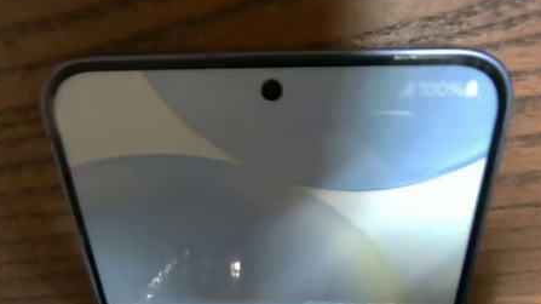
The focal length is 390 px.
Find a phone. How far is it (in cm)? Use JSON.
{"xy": [278, 175], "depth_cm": 7.2}
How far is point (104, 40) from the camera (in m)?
0.068
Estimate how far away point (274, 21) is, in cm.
6.6
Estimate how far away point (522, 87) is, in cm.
7.1
